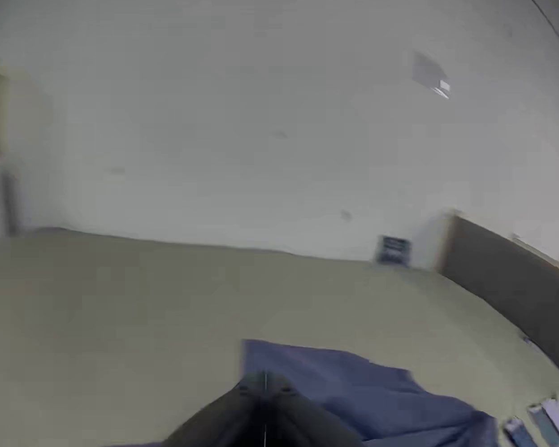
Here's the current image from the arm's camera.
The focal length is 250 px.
**Question:** Check which of the spot at pixel (84, 373) and the spot at pixel (245, 262) is farther from the camera.
**Answer:** The spot at pixel (245, 262).

**Question:** Given 40cm, is the spot at pixel (367, 95) nearer the camera than that? (Y/N)
**Answer:** N.

**Question:** The spot at pixel (269, 314) is how far from the camera?
**Answer:** 59.0cm.

**Question:** Depth of the spot at pixel (231, 230) from the viewer?
**Answer:** 102.7cm.

**Question:** What distance separates the spot at pixel (325, 324) from the camera?
**Answer:** 58.5cm.

**Question:** Find the distance between the spot at pixel (444, 226) and the camera.
**Answer:** 118.8cm.

